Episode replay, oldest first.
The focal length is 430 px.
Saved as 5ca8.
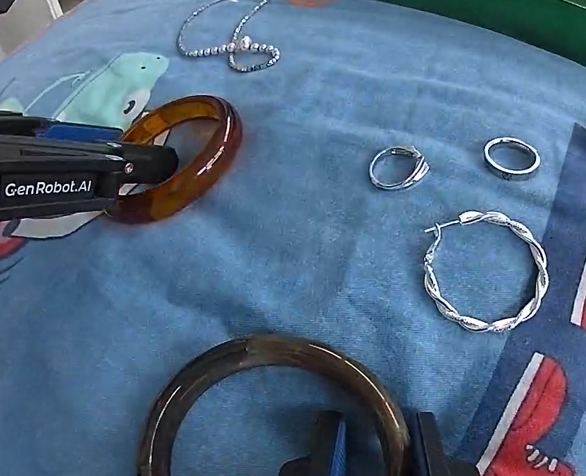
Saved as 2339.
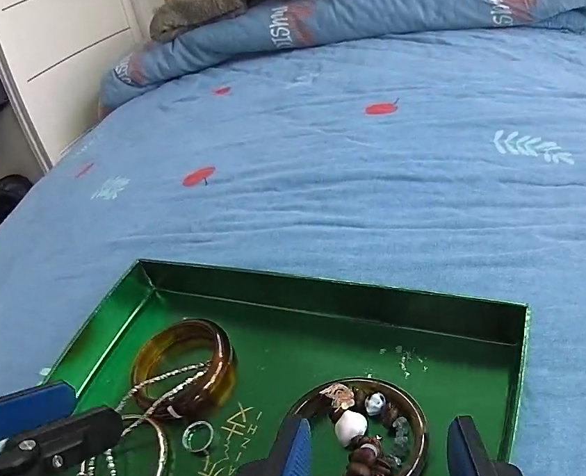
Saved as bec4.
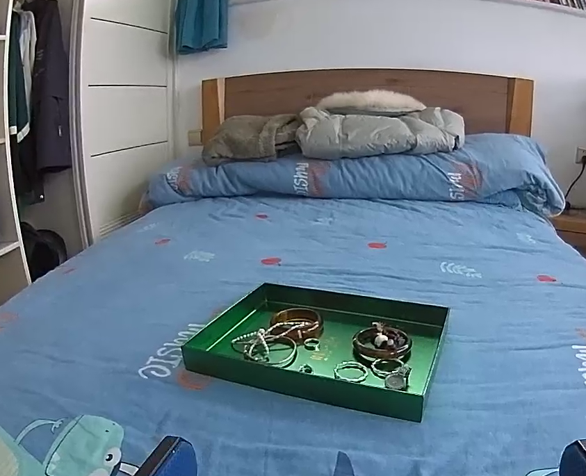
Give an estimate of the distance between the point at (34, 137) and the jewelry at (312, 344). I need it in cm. 145.7 cm
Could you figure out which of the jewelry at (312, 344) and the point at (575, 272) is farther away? the point at (575, 272)
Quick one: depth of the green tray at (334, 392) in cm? 42.4 cm
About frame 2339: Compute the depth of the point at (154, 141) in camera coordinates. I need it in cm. 73.3 cm
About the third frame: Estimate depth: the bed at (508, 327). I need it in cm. 56.8 cm
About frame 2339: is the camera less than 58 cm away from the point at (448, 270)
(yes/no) yes
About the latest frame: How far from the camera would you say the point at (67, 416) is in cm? 43.9 cm
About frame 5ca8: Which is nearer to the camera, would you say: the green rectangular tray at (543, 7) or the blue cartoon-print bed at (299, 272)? the blue cartoon-print bed
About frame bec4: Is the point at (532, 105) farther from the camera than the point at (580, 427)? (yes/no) yes
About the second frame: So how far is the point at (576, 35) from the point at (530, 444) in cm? 104.1 cm
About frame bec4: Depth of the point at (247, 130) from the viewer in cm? 162.6 cm
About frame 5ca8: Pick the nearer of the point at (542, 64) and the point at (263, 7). the point at (542, 64)
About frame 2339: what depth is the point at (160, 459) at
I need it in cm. 21.6 cm
